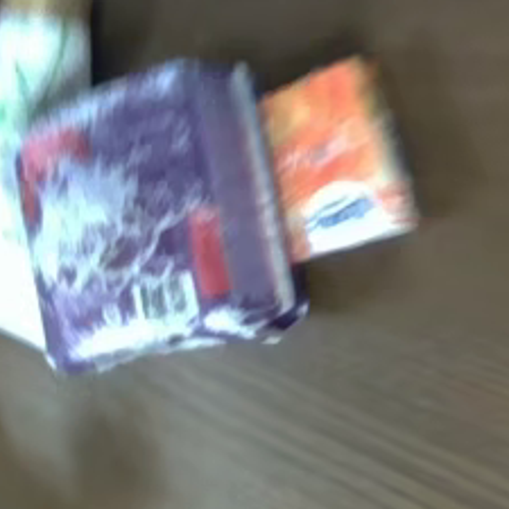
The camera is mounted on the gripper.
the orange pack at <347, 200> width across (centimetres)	5
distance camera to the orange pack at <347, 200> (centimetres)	31
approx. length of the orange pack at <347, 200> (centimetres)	8
